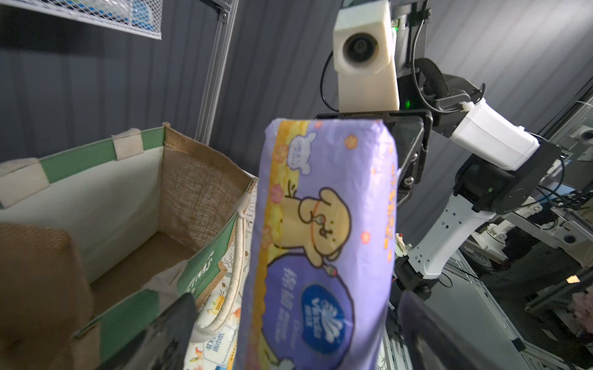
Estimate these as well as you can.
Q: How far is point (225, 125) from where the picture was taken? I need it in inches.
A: Around 31.0 in.
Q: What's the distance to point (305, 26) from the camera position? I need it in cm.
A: Approximately 61.7 cm.
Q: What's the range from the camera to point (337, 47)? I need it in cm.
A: 12.7 cm or so.
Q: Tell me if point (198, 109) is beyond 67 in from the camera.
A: no
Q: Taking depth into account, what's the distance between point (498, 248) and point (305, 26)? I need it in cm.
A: Roughly 145.7 cm.
